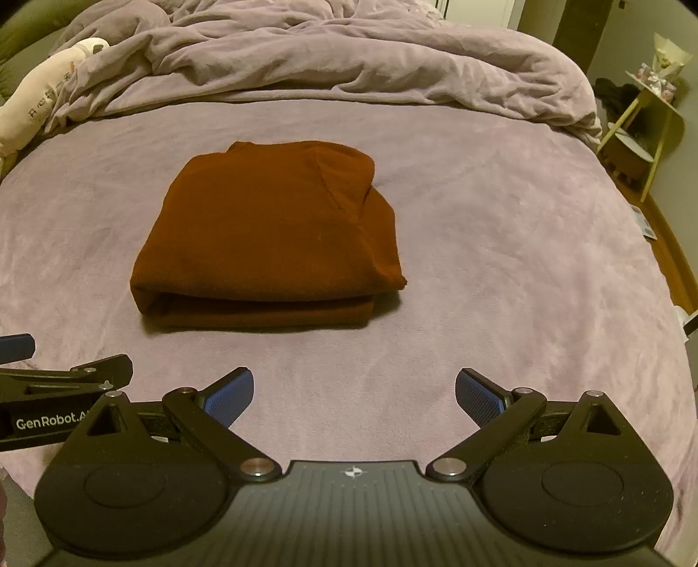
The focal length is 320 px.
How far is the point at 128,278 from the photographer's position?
28.9 centimetres

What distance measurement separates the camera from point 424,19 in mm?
692

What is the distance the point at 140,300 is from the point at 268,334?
12.3 centimetres

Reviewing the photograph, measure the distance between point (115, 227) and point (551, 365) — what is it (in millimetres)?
515

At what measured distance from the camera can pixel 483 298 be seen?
30.4 centimetres

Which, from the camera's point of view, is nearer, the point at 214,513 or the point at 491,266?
the point at 214,513

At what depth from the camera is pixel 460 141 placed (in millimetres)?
467

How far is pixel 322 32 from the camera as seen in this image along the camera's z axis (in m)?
0.57

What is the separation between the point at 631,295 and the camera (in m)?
0.32

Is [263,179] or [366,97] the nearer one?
[263,179]

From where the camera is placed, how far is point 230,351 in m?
0.26

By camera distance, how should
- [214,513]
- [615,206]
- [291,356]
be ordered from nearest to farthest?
[214,513]
[291,356]
[615,206]

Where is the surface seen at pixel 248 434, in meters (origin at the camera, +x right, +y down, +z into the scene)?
(-0.079, 0.104, 0.219)

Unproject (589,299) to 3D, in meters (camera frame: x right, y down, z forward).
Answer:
(0.272, 0.005, 0.304)

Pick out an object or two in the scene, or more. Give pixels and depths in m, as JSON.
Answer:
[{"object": "rumpled duvet", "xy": [332, 57], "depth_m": 0.494}]

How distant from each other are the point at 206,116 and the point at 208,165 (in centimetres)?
24.8

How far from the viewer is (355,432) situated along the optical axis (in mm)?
227

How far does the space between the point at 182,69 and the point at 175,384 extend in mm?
662
